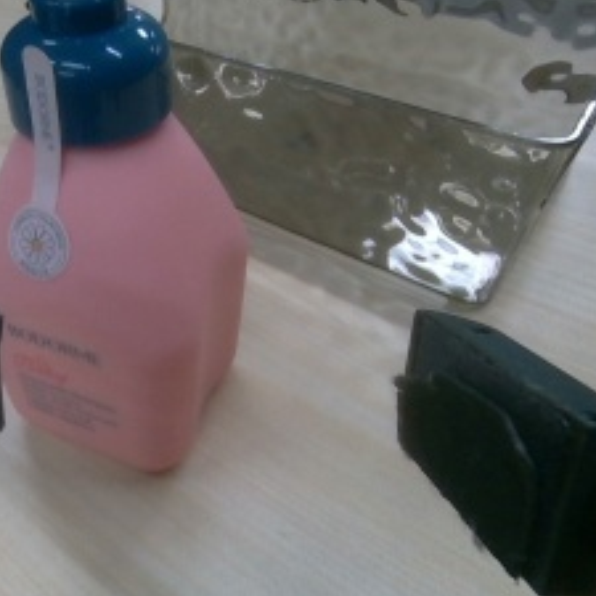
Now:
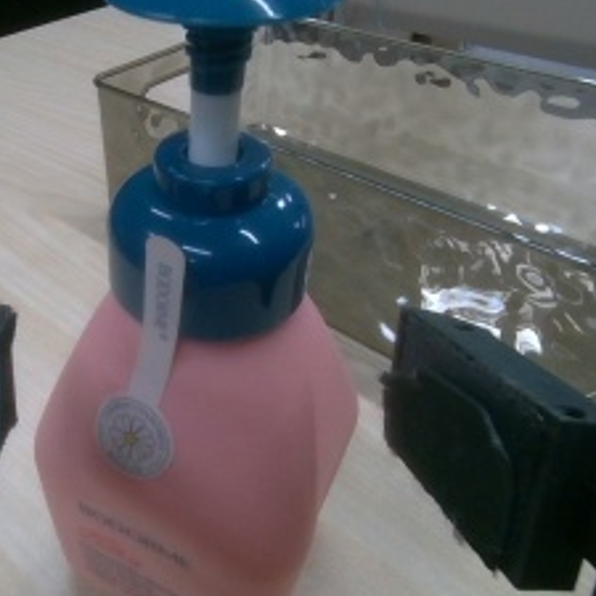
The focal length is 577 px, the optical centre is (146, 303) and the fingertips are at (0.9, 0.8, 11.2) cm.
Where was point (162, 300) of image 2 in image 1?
[43, 111]
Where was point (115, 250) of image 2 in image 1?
[8, 79]
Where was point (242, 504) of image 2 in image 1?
[134, 290]
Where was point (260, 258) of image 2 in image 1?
[123, 70]
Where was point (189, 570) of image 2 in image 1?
[100, 368]
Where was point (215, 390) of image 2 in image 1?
[100, 191]
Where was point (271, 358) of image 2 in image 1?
[145, 162]
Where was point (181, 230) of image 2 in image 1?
[55, 49]
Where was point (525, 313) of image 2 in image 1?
[428, 190]
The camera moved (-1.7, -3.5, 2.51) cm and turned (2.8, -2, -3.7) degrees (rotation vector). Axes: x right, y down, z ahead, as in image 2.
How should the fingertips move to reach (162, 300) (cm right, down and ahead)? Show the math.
Match in image 1: (43, 111)
Lens distortion: small
Corrected for the turn = (43, 111) rotated by (-2.8, 2, 3.7) degrees = (76, 137)
Disparity in y = 137 - 300 = -163 px
Pixels from centre = 137 - 303 = -166 px
Depth = (focal length × move down - pixels from centre × move ahead) / disparity = (577 × (-3.5) - (-166) × 2.51) / (-163) = (-2019.5 - (-416.66)) / (-163) = -1602.84 / (-163) = 9.8 cm
Right of the camera = (x - centre x) × depth / focal length = (162 - 146) × 9.8 / 577 = 0.3 cm
Down from the camera = (y - centre y) × depth / focal length = (300 - 303) × 9.8 / 577 = -0.1 cm
From the fingertips = (right, down, depth) - fingertips = (0.3, -0.1, 9.8) - (0.9, 0.8, 11.2) = (-0.6, -0.9, -1.4) cm
Between the fingers? maybe
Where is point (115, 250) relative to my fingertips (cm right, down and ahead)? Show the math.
Match in image 1: (8, 79)
Lens distortion: small
Corrected for the turn = (8, 79) rotated by (-2.8, 2, 3.7) degrees = (45, 105)
Disparity in y = 105 - 250 = -145 px
Pixels from centre = 105 - 303 = -198 px
Depth = (focal length × move down - pixels from centre × move ahead) / disparity = (577 × (-3.5) - (-198) × 2.51) / (-145) = (-2019.5 - (-496.98)) / (-145) = -1522.52 / (-145) = 10.5 cm
Right of the camera = (x - centre x) × depth / focal length = (115 - 146) × 10.5 / 577 = -0.6 cm
Down from the camera = (y - centre y) × depth / focal length = (250 - 303) × 10.5 / 577 = -1.0 cm
From the fingertips = (right, down, depth) - fingertips = (-0.6, -1.0, 10.5) - (0.9, 0.8, 11.2) = (-1.5, -1.8, -0.7) cm
Between the fingers? no
